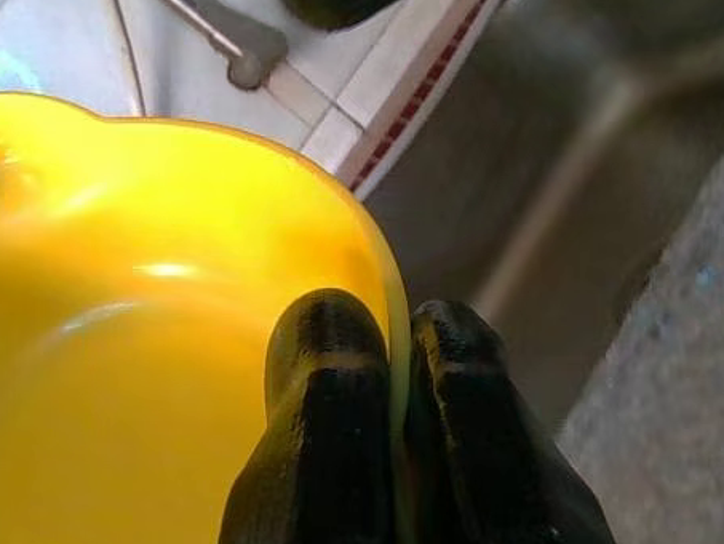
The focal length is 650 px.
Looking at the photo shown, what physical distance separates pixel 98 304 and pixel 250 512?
0.10 metres

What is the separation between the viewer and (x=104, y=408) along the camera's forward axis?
0.463ft

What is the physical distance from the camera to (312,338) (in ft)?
0.27

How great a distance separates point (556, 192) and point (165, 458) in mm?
459

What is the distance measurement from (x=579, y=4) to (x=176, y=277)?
0.46m

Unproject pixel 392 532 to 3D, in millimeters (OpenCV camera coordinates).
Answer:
(3, 25, 61)

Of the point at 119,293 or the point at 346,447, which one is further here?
the point at 119,293

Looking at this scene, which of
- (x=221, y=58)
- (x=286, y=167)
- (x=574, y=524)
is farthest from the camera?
(x=221, y=58)

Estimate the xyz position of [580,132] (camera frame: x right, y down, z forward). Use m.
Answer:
(0.180, -0.115, 0.542)

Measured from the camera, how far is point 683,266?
15.6cm

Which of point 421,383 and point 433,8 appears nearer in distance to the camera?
point 421,383

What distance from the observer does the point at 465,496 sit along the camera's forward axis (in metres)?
0.06

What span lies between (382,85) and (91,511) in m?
0.51

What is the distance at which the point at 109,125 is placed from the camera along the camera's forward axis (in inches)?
5.24

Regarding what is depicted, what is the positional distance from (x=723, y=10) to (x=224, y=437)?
476 mm

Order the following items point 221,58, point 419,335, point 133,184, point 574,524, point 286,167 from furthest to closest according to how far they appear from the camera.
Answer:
point 221,58
point 133,184
point 286,167
point 419,335
point 574,524

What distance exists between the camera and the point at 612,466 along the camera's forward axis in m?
0.14

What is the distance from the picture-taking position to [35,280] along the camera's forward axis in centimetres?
14.7

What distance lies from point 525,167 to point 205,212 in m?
0.43

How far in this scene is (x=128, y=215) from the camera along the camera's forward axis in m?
0.14

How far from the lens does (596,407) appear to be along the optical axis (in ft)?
0.49

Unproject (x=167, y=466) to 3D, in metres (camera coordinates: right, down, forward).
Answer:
(-0.041, 0.041, 0.134)

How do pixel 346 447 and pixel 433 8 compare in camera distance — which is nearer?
pixel 346 447
